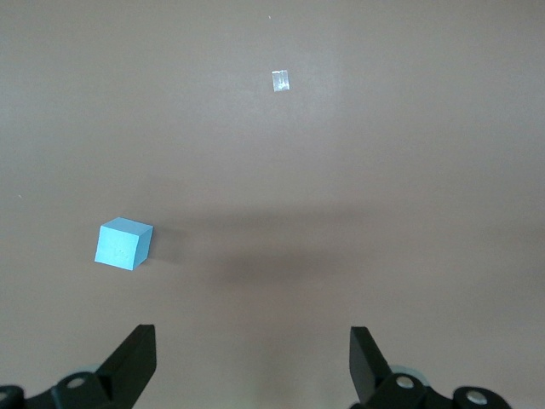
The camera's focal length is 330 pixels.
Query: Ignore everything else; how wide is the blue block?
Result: About 80mm across.
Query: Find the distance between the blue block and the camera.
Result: The depth is 509mm.
